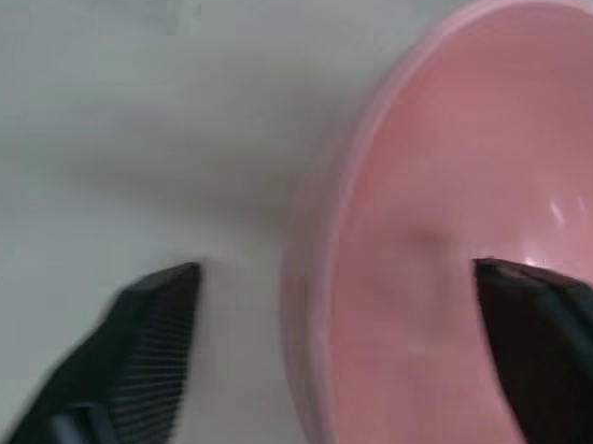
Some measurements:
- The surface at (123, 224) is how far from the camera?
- 9.7 cm
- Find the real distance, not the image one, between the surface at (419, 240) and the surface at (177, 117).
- 6.8 cm
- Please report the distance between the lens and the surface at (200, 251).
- 10.2 cm
